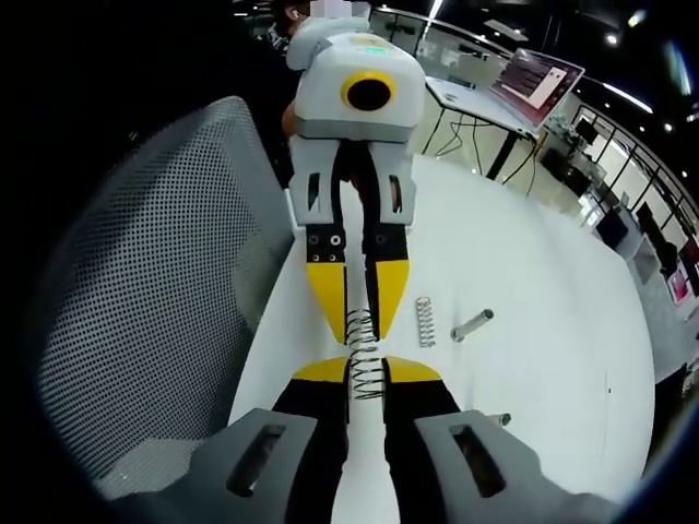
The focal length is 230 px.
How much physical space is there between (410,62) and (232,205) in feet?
0.617

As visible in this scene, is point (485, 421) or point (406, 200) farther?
point (406, 200)

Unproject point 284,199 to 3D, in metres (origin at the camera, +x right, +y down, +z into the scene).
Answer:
(-0.087, -0.069, 0.255)

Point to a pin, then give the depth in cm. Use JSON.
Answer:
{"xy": [472, 323], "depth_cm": 19.3}

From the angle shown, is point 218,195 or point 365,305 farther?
point 365,305

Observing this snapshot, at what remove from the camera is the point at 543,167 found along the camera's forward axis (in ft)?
10.122

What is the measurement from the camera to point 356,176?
0.178 metres

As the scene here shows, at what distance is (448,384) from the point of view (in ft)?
0.623

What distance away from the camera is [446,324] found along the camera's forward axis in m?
0.231

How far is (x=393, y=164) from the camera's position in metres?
0.142

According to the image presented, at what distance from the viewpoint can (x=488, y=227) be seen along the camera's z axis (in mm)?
351

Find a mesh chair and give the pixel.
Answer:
(143,307)

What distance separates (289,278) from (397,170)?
157 mm

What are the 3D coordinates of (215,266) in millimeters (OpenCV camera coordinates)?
(-128, 8, 180)

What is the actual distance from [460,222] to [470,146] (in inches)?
105.61

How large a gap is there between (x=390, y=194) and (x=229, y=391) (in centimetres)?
23.5

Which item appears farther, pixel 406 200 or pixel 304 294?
pixel 304 294

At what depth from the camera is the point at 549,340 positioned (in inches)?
9.14

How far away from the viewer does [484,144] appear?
8.241 feet
